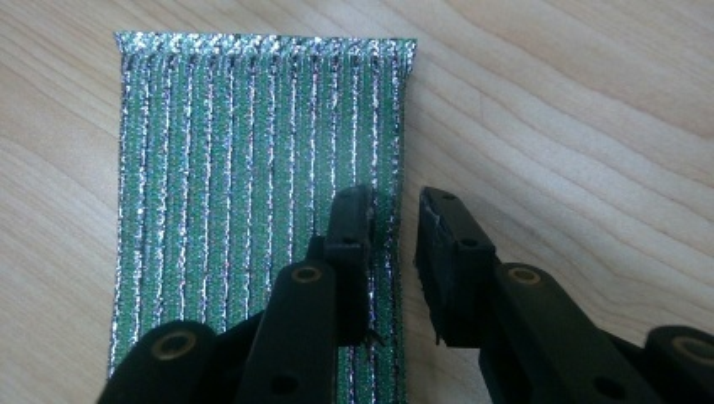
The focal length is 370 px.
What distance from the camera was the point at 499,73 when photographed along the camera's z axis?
0.124 m

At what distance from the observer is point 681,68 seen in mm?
121

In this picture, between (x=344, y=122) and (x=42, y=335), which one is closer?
(x=344, y=122)

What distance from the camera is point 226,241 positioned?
4.06 inches

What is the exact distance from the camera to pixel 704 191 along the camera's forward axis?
0.389ft

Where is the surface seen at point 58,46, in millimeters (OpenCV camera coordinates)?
(-108, -56, 131)

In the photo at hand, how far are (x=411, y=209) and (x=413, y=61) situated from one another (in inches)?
2.08

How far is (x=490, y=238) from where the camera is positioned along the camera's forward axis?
12.0 cm

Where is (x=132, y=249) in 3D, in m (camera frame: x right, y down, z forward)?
(-0.063, 0.014, 0.103)

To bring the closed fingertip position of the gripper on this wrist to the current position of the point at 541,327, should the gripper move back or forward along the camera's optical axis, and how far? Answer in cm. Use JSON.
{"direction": "back", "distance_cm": 5.5}

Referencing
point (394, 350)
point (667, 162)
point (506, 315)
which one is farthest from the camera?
point (667, 162)

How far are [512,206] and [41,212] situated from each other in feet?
0.533

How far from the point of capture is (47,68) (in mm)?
131

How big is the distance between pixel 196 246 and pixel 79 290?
58 mm

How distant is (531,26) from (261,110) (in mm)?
95

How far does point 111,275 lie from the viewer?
0.124 meters

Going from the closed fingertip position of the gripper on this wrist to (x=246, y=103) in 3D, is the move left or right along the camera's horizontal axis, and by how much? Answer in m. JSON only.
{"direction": "left", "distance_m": 0.040}

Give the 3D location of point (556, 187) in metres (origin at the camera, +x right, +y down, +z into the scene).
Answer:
(0.066, -0.005, 0.120)

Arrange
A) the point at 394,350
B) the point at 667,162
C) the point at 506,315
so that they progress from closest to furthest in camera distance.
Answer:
the point at 506,315 < the point at 394,350 < the point at 667,162

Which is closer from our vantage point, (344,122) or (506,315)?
(506,315)

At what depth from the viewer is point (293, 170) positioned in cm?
10.4

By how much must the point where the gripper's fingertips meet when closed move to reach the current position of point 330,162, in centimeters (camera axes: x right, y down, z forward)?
(-1.6, -1.8, -0.9)

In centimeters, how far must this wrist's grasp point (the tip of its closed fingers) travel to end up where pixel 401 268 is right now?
1.6

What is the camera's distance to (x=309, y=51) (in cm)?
10.4

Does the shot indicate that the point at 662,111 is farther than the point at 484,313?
Yes

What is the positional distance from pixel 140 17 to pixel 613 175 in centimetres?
17.3

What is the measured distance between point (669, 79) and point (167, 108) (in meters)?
0.160
